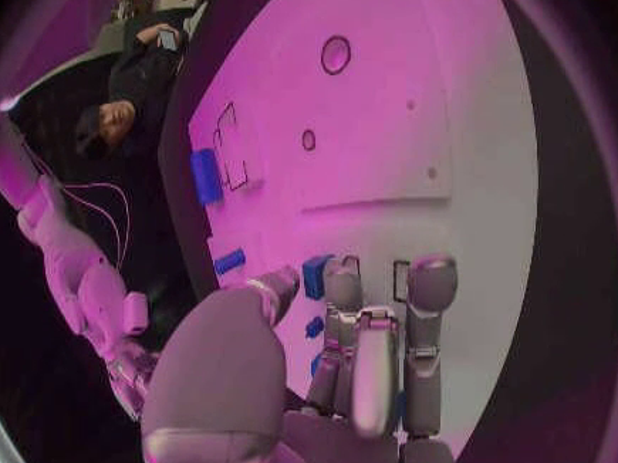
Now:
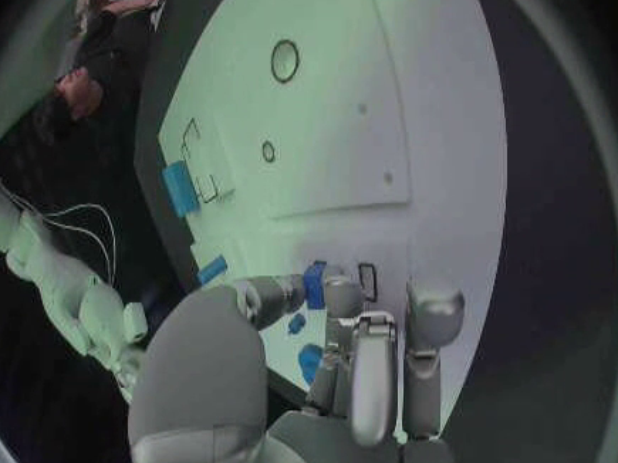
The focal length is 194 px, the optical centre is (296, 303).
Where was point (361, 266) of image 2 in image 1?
[396, 263]
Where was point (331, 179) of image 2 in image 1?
[373, 171]
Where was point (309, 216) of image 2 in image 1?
[343, 209]
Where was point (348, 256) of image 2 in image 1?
[382, 252]
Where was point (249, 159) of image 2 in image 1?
[285, 148]
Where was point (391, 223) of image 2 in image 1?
[429, 221]
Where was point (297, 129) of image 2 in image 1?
[342, 120]
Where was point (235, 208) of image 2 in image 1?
[262, 198]
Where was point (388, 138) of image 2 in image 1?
[432, 136]
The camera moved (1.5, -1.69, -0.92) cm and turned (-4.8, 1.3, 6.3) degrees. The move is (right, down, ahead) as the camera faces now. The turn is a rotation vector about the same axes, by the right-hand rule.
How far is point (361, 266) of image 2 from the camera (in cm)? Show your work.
In image 1: (396, 263)
Lens distortion: too large to triangulate
Depth by eye ~ 11.9 cm
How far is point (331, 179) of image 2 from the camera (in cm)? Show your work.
In image 1: (373, 171)
Lens distortion: too large to triangulate
Depth by eye ~ 10.3 cm
